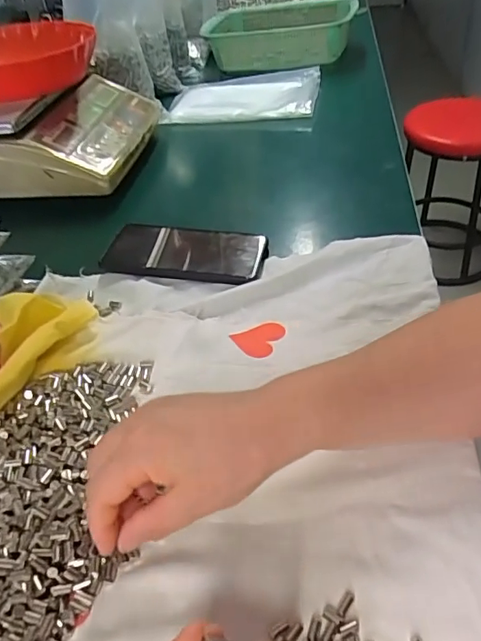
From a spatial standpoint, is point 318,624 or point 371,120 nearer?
point 318,624

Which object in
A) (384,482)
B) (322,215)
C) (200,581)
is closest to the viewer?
(200,581)

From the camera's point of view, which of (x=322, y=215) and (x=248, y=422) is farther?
(x=322, y=215)

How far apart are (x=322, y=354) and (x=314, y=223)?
19.1 cm

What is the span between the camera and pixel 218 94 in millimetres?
876

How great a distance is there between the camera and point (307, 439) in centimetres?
27.4

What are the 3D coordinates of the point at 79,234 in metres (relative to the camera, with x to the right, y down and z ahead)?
(-0.219, -0.117, 0.705)

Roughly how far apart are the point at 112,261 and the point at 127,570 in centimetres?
31.5

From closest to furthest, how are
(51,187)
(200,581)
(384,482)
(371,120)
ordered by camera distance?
(200,581) < (384,482) < (51,187) < (371,120)

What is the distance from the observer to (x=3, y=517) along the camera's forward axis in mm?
314

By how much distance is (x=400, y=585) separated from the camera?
274mm

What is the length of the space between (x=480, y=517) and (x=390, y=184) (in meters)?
0.425

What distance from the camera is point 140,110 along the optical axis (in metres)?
0.771

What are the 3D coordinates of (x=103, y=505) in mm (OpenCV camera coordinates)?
(-70, 95, 265)

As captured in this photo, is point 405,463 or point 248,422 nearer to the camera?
point 248,422

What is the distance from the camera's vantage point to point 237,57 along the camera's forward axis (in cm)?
98.2

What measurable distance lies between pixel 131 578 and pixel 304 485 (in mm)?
117

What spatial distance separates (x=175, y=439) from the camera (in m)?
0.266

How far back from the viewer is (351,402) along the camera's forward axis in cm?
28.3

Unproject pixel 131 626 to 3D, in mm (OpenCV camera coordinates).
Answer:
(-59, 166, 279)

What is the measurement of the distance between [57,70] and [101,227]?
0.199 meters

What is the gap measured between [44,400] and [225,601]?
204 millimetres

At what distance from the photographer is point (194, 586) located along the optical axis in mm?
288
